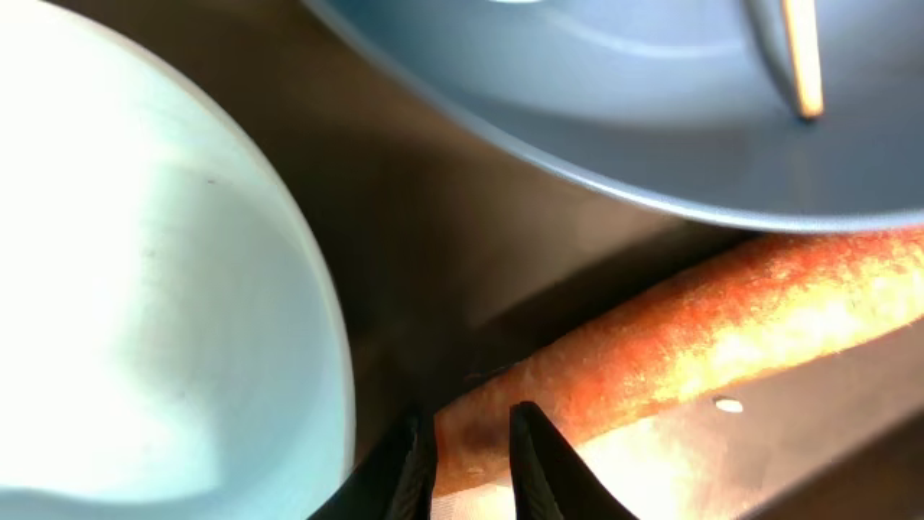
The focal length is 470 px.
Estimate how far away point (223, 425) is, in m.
0.105
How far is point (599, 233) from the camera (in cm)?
11.4
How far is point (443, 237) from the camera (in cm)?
11.2
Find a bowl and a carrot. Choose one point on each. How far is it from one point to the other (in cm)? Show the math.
Bowl: pixel (178, 376), depth ≈ 10.4 cm
Carrot: pixel (797, 296), depth ≈ 9.2 cm
Gap in the image plane ≈ 13.2 cm
Depth gap = 10.4 − 9.2 = 1.2 cm
Total distance = √(gap in the image plane² + depth gap²) = √(13.2² + 1.2²) = 13.3 cm
